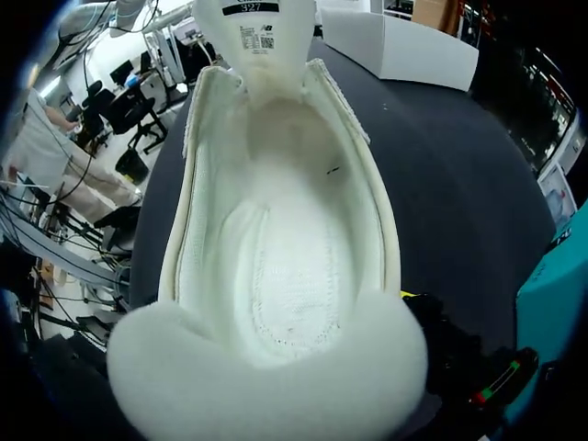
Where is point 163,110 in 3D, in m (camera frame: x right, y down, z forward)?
(-1.230, -0.984, 1.291)

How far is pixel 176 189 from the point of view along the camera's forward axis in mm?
195

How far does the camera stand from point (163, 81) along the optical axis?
124.7 centimetres

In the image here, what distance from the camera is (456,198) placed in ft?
0.498

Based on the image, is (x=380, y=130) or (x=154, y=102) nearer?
(x=380, y=130)

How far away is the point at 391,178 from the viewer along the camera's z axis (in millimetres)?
171

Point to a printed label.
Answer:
[257,39]

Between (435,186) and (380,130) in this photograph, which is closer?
(435,186)

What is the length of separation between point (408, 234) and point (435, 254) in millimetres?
31

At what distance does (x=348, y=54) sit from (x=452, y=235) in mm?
475

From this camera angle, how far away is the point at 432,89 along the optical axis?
0.268 meters

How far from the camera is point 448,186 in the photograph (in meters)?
0.159

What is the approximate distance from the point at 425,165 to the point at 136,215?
106.1cm

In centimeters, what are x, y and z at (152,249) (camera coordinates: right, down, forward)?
(-15.2, 3.5, 16.3)

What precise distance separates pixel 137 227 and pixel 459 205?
36.5 centimetres

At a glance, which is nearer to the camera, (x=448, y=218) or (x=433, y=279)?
(x=433, y=279)

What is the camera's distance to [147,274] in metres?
0.150

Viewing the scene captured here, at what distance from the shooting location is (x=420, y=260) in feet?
0.432
